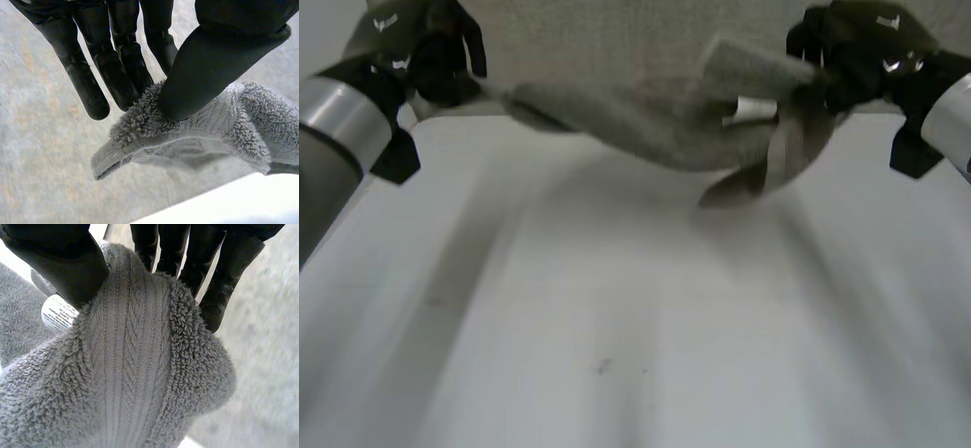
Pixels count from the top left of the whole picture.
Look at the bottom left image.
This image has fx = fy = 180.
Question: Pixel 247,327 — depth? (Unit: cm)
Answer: About 54.9 centimetres.

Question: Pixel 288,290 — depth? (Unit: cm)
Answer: About 50.5 centimetres.

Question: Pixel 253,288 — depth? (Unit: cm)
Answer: About 55.2 centimetres.

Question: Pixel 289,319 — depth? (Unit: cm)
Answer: About 49.7 centimetres.

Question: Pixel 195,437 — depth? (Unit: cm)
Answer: About 58.8 centimetres.

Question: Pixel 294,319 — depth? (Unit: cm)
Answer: About 48.9 centimetres.

